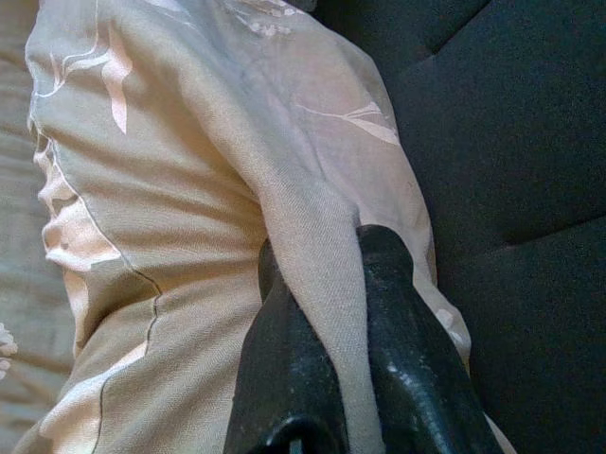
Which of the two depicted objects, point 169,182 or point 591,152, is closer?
point 169,182

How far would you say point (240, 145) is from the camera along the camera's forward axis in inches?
3.44

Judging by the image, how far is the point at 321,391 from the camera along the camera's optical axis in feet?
0.174

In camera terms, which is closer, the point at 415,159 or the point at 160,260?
the point at 160,260

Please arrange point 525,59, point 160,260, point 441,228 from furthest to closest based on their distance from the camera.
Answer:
point 441,228
point 525,59
point 160,260

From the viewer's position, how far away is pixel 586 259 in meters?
0.316

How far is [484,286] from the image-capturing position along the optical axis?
15.28 inches

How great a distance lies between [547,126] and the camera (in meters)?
0.343

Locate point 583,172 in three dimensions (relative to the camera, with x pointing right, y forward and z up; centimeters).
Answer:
(23.9, 32.0, 4.6)

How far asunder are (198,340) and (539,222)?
351mm

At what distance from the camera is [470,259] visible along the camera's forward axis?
0.403 metres

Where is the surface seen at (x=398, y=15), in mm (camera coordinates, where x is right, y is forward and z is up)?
(126, 499, 278)

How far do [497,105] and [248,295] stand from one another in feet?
1.231

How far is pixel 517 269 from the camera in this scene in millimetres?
362

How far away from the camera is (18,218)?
7.92 inches

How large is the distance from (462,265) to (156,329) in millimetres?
370

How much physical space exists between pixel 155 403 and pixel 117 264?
0.051 metres

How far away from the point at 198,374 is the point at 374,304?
5.6cm

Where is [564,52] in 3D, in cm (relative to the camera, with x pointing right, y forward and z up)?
(23.3, 33.5, 15.5)

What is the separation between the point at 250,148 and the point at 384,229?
0.035m

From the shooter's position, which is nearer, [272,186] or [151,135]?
[272,186]

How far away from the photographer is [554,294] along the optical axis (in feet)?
1.096

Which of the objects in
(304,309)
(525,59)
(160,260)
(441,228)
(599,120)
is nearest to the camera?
(304,309)
